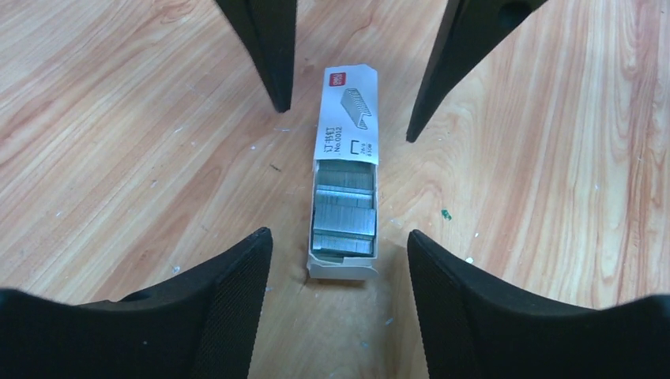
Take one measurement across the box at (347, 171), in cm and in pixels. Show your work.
Physical size ≈ 2.8 cm
Opposite edges: (314, 170), (376, 173)
Size in the image = sqrt((376 - 314)^2 + (173 - 170)^2) = 62 px
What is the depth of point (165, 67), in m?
0.20
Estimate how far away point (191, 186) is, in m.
0.16
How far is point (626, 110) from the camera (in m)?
0.21
